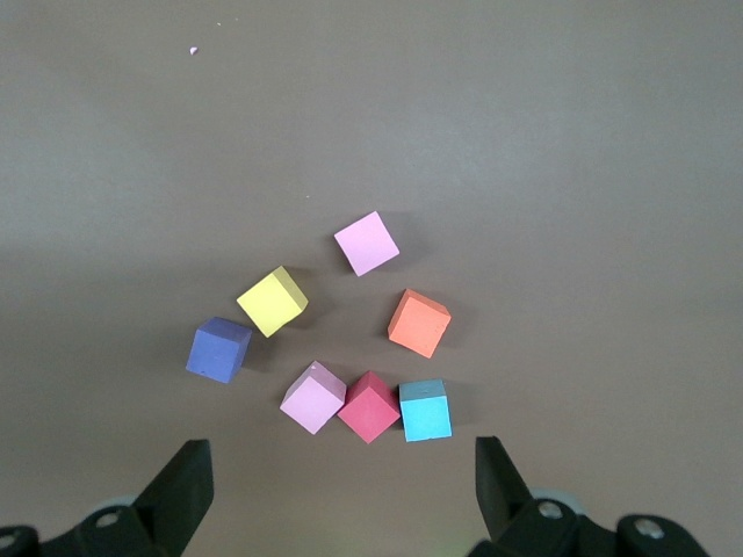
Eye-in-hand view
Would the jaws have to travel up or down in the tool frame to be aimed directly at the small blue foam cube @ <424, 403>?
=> down
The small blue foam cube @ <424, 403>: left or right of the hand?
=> right
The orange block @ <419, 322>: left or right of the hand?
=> right
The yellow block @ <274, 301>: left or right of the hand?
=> left
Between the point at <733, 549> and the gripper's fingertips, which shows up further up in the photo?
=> The gripper's fingertips
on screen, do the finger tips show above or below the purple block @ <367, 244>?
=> Below
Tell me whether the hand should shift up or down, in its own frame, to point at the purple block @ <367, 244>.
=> up
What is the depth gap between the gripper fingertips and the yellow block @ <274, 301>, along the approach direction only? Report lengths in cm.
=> 39.9
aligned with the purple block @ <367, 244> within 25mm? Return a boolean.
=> False
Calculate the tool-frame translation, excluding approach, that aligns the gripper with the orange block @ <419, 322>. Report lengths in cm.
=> 7.1 right; 3.9 down
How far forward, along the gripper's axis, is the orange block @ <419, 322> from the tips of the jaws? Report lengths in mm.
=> 398
